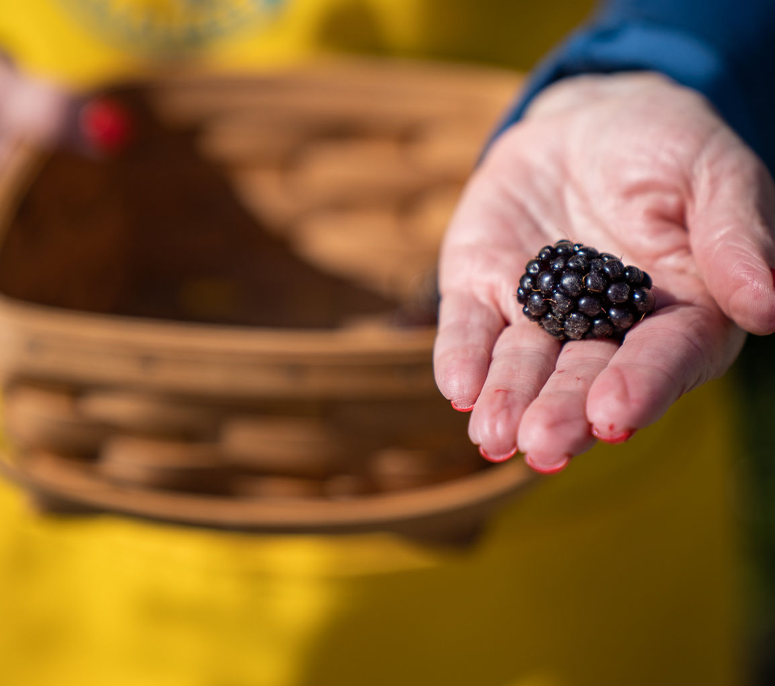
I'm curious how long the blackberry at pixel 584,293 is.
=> approx. 3.1 cm
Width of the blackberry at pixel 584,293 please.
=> approx. 2.1 cm
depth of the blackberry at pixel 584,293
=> approx. 28.0 cm
